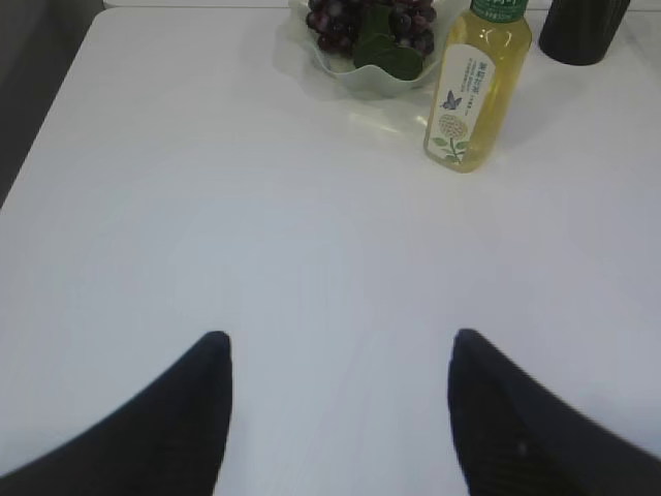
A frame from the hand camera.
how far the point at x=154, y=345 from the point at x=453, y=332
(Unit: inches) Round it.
8 in
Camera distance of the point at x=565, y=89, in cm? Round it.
55 cm
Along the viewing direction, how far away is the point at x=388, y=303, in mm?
382 mm
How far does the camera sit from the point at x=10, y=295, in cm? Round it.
38 cm
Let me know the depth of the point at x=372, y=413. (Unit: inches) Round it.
13 in
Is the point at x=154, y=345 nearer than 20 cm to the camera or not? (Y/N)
N
